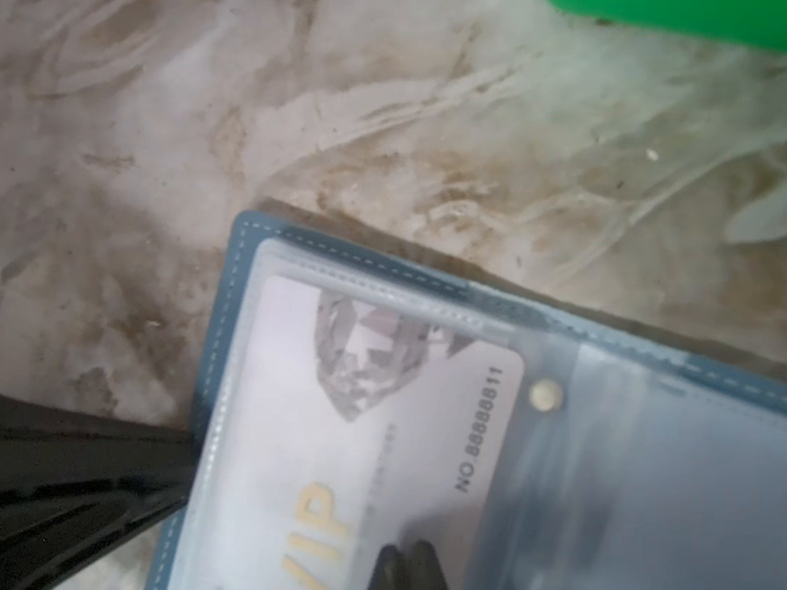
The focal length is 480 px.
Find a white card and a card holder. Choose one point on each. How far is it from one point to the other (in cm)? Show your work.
White card: at (367, 400), depth: about 9.6 cm
Card holder: at (724, 552), depth: about 8.7 cm
Gap in the image plane: about 7.0 cm
Depth gap = 9.6 - 8.7 = 0.9 cm
Straight-line distance = sqrt(gap in the image plane^2 + depth gap^2) = sqrt(7.0^2 + 0.9^2) = 7.1 cm
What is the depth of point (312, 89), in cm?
11.8
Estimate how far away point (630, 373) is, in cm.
9.3
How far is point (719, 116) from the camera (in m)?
0.093
